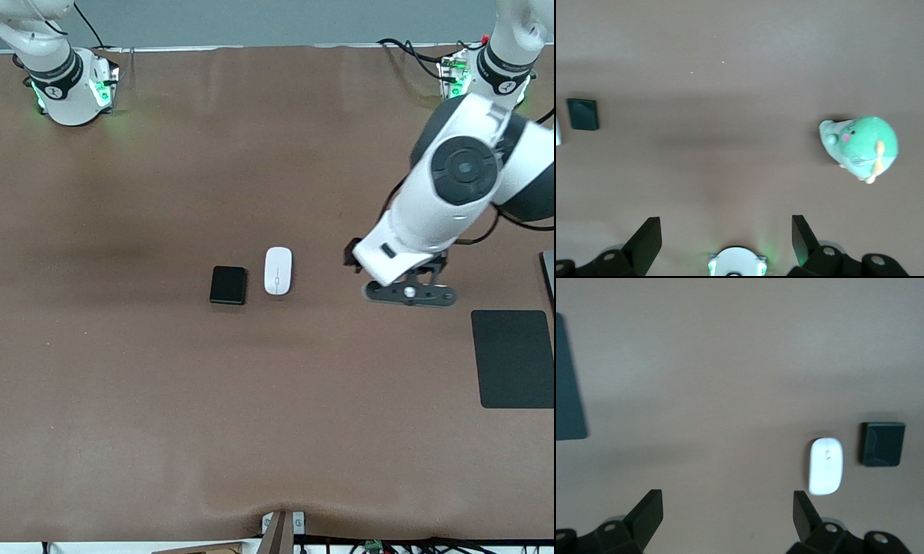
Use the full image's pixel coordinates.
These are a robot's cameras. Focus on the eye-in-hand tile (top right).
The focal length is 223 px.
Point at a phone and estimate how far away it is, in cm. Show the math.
Position in the image: (582, 114)
Opposite edges: (582, 99), (582, 130)
Size in pixels = 130 - 99 = 31 px
Real size ≈ 8.6 cm
Distance from the camera = focal length * real size / size in pixels = 223 * 8.6 / 31 = 61.9 cm
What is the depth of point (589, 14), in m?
0.525
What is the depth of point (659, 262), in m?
0.764
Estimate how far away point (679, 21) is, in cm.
51.6
